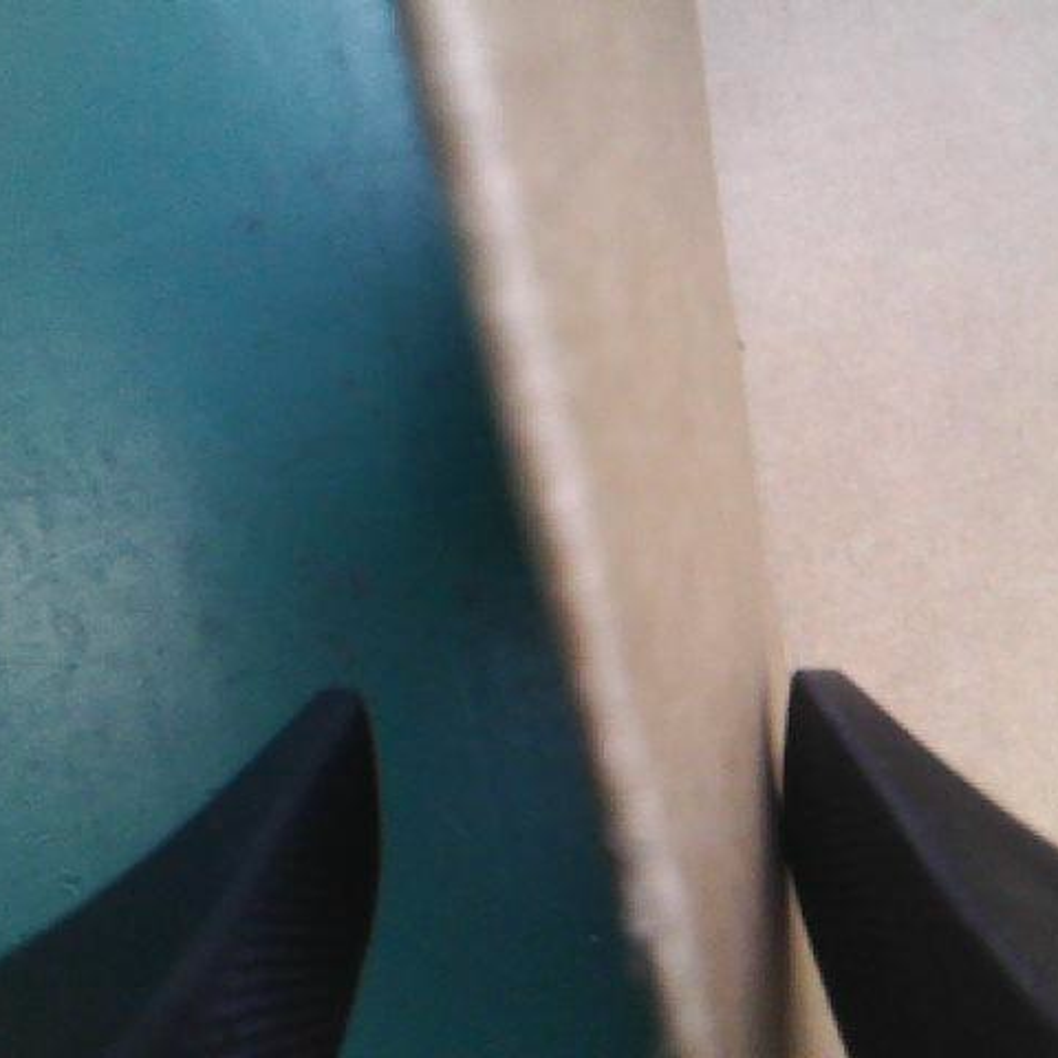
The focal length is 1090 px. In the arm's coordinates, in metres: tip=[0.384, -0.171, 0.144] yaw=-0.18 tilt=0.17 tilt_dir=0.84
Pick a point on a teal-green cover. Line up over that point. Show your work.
Teal-green cover: at (115, 441)
Where the gripper would land: (536, 574)
Gap right in the picture ≈ -0.068 m
Gap up in the picture ≈ 0.025 m
Picture right, in the arm's axes = (cos(yaw), sin(yaw)) = (cos(-0.18), sin(-0.18)) = (0.984, -0.179)
Picture up, in the arm's axes = (-sin(yaw), cos(yaw)) = (0.179, 0.984)
Move = gap right × picture right + gap up × picture up = -0.068 × (0.984, -0.179) + 0.025 × (0.179, 0.984) = (-0.062, 0.037) m
Target = tip + move = (0.384, -0.171) + (-0.062, 0.037) = (0.322, -0.134) m
Length of the move = √((-0.062)² + 0.037²) = 0.072 m
Lined up already (within 0.02 m)? 0.072 ≥ 0.02, so no
